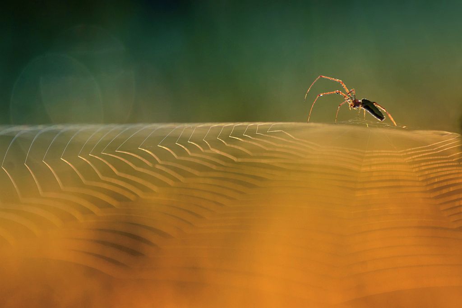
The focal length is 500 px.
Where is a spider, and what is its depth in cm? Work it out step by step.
Position in the image: (352, 101)
Edge pixels: (308, 88), (396, 123)
Span in pixels = √((396 − 308)² + (123 − 88)²) = 95 px
True span ≈ 2.3 cm
Distance = focal length × true span / span in pixels = 500 × 2.3 / 95 = 12.1 cm
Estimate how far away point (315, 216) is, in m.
0.07
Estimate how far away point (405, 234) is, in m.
0.07
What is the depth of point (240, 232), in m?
0.07
